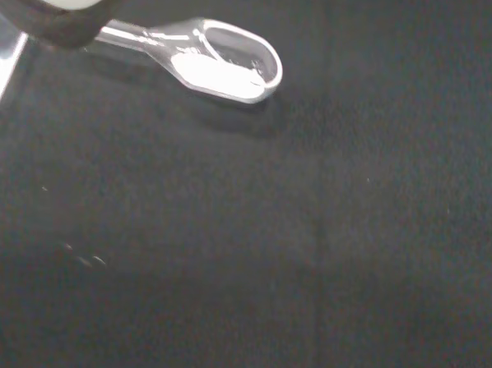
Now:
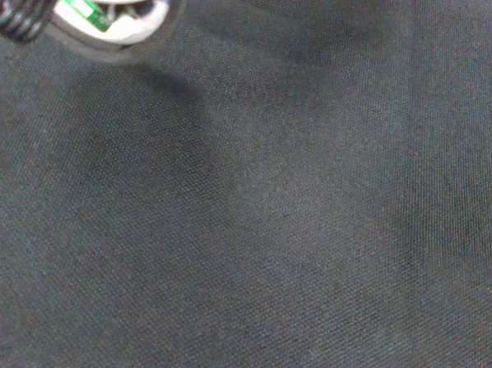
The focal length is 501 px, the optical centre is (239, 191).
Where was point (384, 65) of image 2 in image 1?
[308, 135]
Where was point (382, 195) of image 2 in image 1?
[308, 208]
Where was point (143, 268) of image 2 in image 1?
[187, 251]
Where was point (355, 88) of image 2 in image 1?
[292, 150]
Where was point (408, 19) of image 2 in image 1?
[322, 106]
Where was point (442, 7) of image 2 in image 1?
[342, 97]
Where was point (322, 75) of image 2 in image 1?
[273, 144]
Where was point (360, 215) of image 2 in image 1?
[296, 219]
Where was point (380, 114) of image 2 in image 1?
[306, 163]
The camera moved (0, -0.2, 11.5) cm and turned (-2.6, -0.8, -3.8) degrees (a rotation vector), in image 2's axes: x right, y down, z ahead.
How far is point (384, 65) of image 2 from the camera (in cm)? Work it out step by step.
Same point in image 1: (308, 135)
Lens distortion: small
Without the rotation = (308, 135) rotated by (2.6, 0.8, 3.8) degrees = (320, 117)
Shift in x = 320 - 384 = -64 px
Pixels from centre = 320 - 239 = 81 px
Depth = (focal length * move right - pixels from centre * move ahead) / shift = (501 * 0 - 81 * 11.5) / (-64) = (0 - 931.5) / (-64) = -931.5 / (-64) = 14.6 cm
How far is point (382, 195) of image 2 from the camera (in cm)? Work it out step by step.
Same point in image 1: (308, 208)
Lens distortion: small
Without the rotation = (308, 208) rotated by (2.6, 0.8, 3.8) degrees = (315, 190)
Shift in x = 315 - 382 = -67 px
Pixels from centre = 315 - 239 = 76 px
Depth = (focal length * move right - pixels from centre * move ahead) / shift = (501 * 0 - 76 * 11.5) / (-67) = (0 - 874) / (-67) = -874 / (-67) = 13.0 cm
